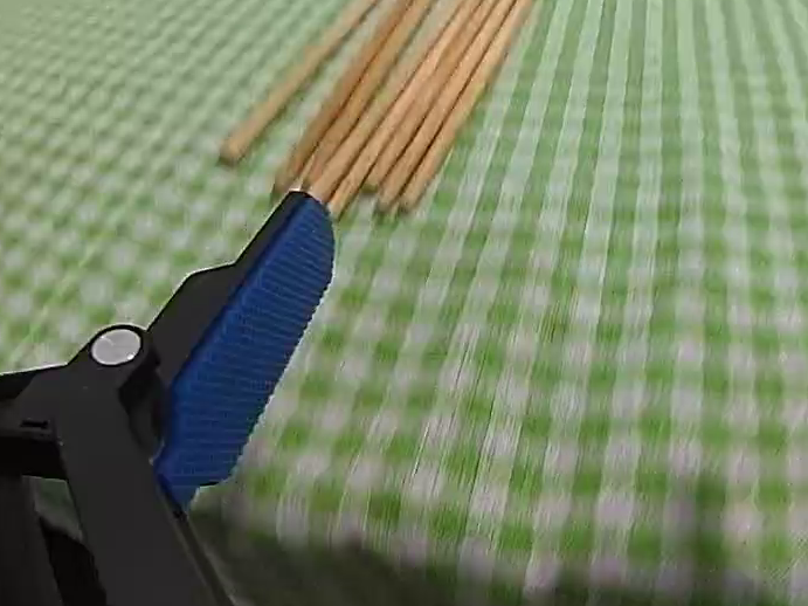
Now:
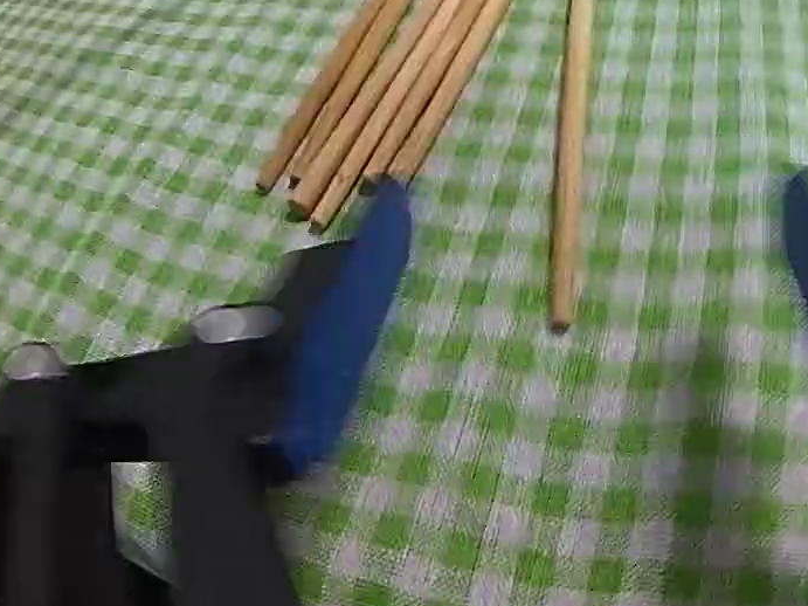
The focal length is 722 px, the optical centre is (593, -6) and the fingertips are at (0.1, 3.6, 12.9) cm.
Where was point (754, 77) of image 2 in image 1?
[691, 118]
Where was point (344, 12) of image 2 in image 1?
[332, 69]
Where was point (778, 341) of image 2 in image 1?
[715, 348]
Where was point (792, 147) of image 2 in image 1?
[723, 168]
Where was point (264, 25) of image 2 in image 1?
[254, 84]
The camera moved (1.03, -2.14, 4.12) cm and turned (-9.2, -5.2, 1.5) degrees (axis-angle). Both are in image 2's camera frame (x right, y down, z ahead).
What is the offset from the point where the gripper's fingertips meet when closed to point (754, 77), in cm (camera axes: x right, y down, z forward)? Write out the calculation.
Same point in image 1: (691, 118)
Lens distortion: small
With the camera's turn undone = (691, 118) rotated by (9.2, 5.2, -1.5) degrees = (759, -2)
Disparity in y = -2 - 77 = -79 px
Pixels from centre = -2 - (-6) = 4 px
Depth = (focal length × move down - pixels from centre × move ahead) / disparity = (722 × (-2.14) - 4 × 4.12) / (-79) = (-1545.08 - 16.48) / (-79) = -1561.56 / (-79) = 19.8 cm
Right of the camera = (x - centre x) × depth / focal length = (754 - 593) × 19.8 / 722 = 4.4 cm
Down from the camera = (y - centre y) × depth / focal length = (77 - (-6)) × 19.8 / 722 = 2.3 cm
From the fingertips = (right, down, depth) - fingertips = (4.4, 2.3, 19.8) - (0.1, 3.6, 12.9) = (4.3, -1.3, 6.9) cm
Between the fingers? no
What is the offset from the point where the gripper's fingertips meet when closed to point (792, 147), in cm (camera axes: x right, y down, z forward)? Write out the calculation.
Same point in image 1: (723, 168)
Lens distortion: small
With the camera's turn undone = (723, 168) rotated by (9.2, 5.2, -1.5) degrees = (791, 47)
Disparity in y = 47 - 147 = -100 px
Pixels from centre = 47 - (-6) = 53 px
Depth = (focal length × move down - pixels from centre × move ahead) / disparity = (722 × (-2.14) - 53 × 4.12) / (-100) = (-1545.08 - 218.36) / (-100) = -1763.44 / (-100) = 17.6 cm
Right of the camera ≈ 5.1 cm
Down from the camera ≈ 3.9 cm
From the fingertips = (right, down, depth) - fingertips = (5.1, 3.9, 17.6) - (0.1, 3.6, 12.9) = (5.0, 0.3, 4.7) cm
Between the fingers? no
